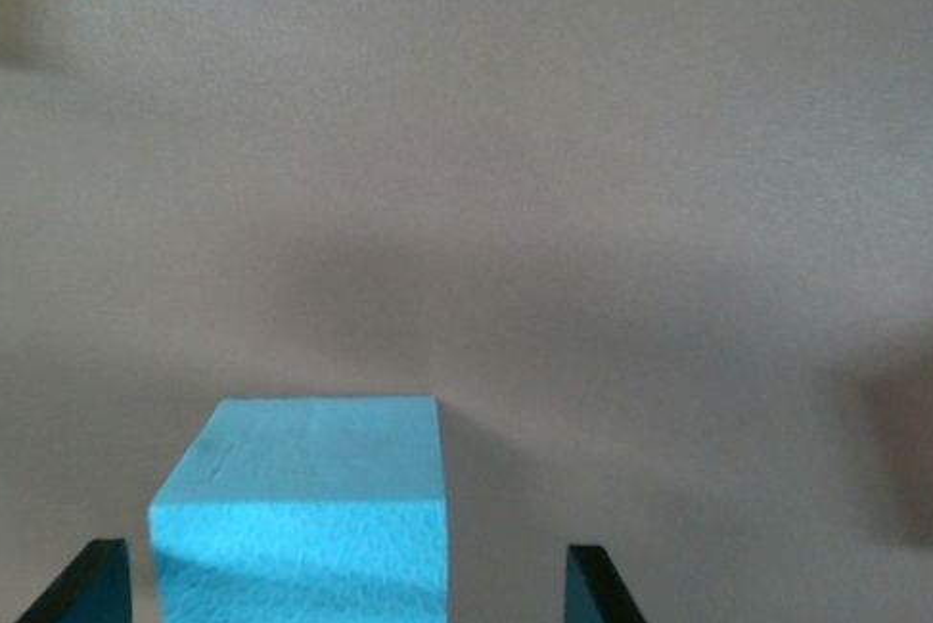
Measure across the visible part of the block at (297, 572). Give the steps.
Real span ≈ 5.7 cm
Edges: (158, 572), (447, 572)
Span in the image = 447 − 158 = 289 px
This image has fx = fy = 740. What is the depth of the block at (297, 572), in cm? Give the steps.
Depth = focal length × real span / span in the image = 740 × 5.7 / 289 = 14.6 cm
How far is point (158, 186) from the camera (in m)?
0.193
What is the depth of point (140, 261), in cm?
19.7
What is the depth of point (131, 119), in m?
0.190
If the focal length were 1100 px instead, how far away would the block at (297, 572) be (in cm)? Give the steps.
Depth = focal length × real span / span in the image = 1100 × 5.7 / 289 = 21.7 cm
